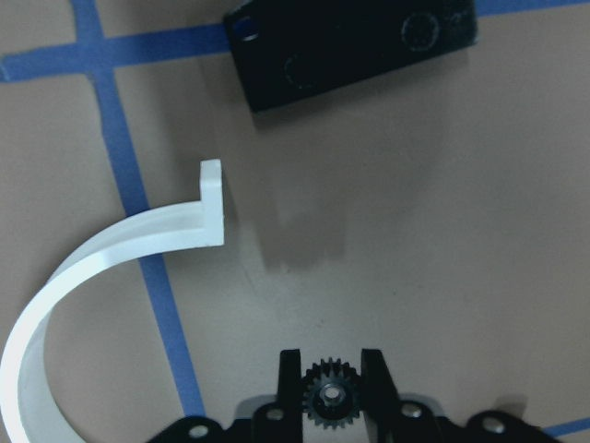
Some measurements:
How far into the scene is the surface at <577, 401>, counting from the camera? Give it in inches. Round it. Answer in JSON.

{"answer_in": 10}

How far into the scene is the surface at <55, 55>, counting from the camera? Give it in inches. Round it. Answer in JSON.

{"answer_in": 6}

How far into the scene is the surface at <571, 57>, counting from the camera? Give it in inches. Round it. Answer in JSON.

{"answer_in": 7}

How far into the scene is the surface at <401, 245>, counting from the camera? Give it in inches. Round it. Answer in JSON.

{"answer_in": 8}

